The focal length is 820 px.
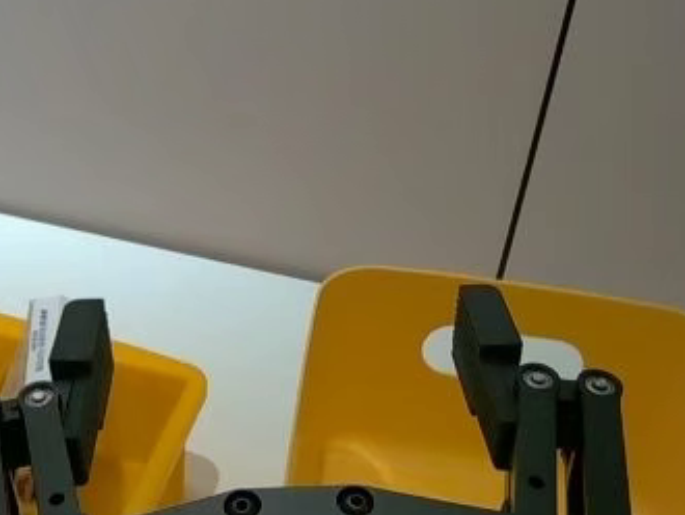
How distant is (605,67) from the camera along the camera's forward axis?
0.487 metres

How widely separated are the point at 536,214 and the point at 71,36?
332mm

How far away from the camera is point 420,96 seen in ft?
1.695

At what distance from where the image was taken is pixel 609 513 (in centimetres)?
14.3

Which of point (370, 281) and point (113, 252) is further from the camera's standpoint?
point (113, 252)

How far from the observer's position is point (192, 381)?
1.287 ft

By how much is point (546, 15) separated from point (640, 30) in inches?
2.02

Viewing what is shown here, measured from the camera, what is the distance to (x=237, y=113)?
54.2 centimetres

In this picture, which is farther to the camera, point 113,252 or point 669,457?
point 113,252

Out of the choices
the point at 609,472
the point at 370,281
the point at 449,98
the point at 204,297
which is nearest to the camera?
the point at 609,472

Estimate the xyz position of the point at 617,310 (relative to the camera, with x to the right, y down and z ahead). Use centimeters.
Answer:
(13.5, 2.5, 42.6)

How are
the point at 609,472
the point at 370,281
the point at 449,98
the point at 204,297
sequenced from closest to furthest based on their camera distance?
1. the point at 609,472
2. the point at 370,281
3. the point at 449,98
4. the point at 204,297

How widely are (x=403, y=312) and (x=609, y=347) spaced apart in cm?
10.6

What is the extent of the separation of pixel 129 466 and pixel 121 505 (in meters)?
0.023

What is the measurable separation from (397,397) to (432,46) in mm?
210

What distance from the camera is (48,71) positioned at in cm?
54.3

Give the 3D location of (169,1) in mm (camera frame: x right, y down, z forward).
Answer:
(-111, -164, 504)

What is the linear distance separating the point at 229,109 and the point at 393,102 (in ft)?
0.360

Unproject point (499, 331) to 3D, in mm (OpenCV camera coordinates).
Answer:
(31, 15, 171)

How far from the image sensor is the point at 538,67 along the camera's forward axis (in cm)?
49.4

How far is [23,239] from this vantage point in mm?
578

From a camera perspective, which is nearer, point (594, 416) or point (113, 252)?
point (594, 416)

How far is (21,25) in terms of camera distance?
1.725 ft
